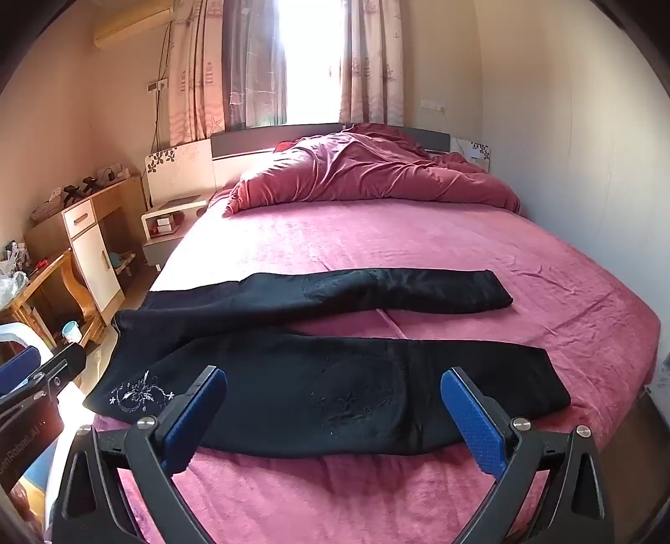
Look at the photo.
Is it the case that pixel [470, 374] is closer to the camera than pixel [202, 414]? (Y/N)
N
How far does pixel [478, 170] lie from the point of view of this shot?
Maybe 137.0 centimetres.
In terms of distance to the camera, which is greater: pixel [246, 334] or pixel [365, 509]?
Looks like pixel [246, 334].
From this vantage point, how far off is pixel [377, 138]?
Maybe 148.6 centimetres.
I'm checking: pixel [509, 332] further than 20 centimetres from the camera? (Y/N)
Y
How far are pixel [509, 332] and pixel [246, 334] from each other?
I'd say 47.2 centimetres.
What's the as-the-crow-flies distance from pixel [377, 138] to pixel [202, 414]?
About 179.8 centimetres apart.
